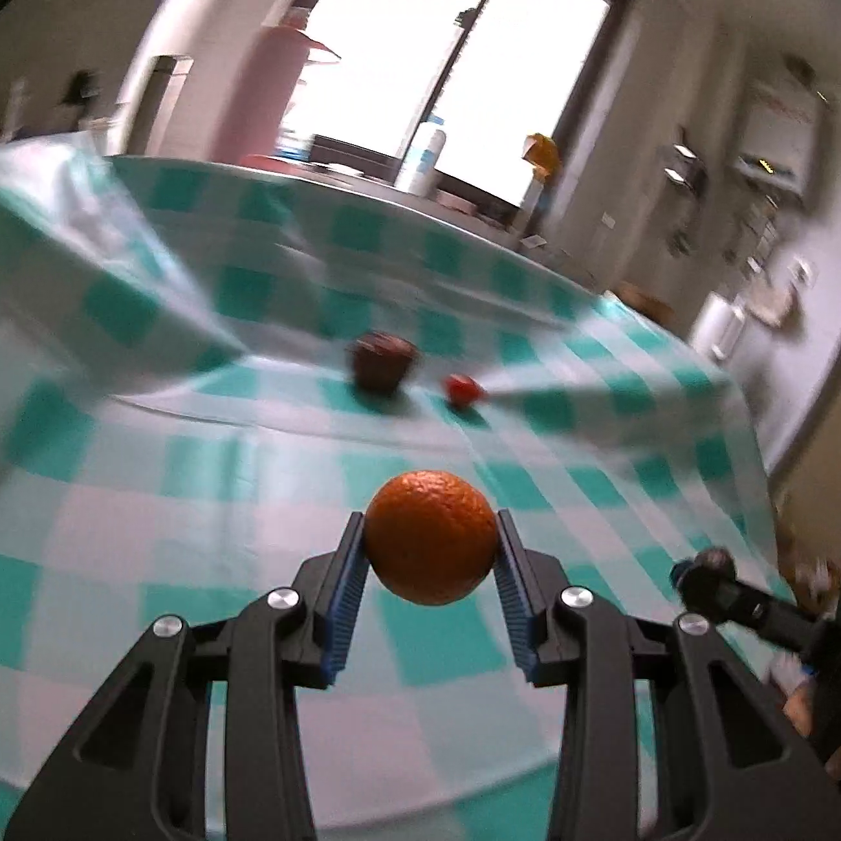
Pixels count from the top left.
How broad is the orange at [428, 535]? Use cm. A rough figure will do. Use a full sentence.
From the image, the width of the orange at [428, 535] is estimated at 4cm.
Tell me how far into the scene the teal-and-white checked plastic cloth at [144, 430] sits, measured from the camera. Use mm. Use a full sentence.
From the viewpoint of this photo, the teal-and-white checked plastic cloth at [144, 430] is 207mm away.
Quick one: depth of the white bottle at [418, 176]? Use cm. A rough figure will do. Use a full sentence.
Measured from the camera, the white bottle at [418, 176] is 96cm away.
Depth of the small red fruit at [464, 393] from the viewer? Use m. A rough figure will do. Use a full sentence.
From the viewpoint of this photo, the small red fruit at [464, 393] is 0.40m away.
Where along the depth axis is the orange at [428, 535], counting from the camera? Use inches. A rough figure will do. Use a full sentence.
The camera sees the orange at [428, 535] at a depth of 4in.
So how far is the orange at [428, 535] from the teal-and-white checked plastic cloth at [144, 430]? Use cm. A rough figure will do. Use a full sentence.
Measured point to point, the orange at [428, 535] and the teal-and-white checked plastic cloth at [144, 430] are 22cm apart.
